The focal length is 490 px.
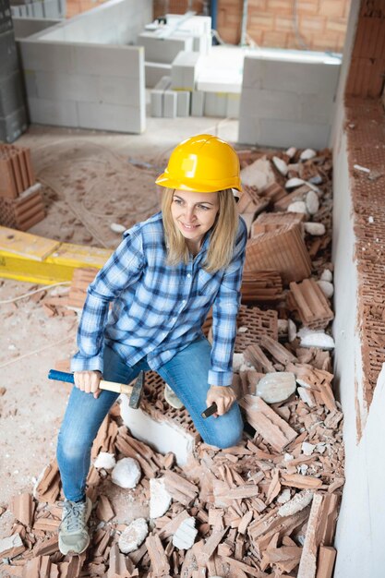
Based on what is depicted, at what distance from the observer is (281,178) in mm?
5363

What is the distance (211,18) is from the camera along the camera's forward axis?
12.2 meters

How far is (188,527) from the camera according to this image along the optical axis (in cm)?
240

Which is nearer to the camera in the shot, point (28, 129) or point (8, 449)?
point (8, 449)

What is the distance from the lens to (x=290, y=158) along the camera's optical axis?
243 inches

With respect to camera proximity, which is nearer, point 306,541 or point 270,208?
point 306,541

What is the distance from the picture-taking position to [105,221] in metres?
5.41

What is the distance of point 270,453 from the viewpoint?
8.19 ft

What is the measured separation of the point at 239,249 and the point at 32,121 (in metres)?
6.56

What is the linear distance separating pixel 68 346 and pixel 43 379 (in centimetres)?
35

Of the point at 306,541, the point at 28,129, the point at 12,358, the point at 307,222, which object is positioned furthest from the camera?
the point at 28,129

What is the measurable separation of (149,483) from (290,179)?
3742 mm

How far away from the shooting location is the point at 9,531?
2572mm

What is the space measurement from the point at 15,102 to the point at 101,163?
1.73 meters

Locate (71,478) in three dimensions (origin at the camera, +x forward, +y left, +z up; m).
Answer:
(2.40, 0.60, -0.94)

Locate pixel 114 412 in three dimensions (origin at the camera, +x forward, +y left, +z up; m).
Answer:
(3.14, 0.50, -0.80)

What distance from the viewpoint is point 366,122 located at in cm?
490

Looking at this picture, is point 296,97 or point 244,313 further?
point 296,97

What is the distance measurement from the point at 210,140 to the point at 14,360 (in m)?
2.36

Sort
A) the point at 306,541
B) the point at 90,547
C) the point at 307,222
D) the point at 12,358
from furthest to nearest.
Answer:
the point at 307,222 > the point at 12,358 > the point at 90,547 > the point at 306,541

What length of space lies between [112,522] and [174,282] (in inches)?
53.7

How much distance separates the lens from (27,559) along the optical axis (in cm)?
241

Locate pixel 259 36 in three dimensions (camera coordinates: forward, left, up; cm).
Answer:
(1229, -170, 639)
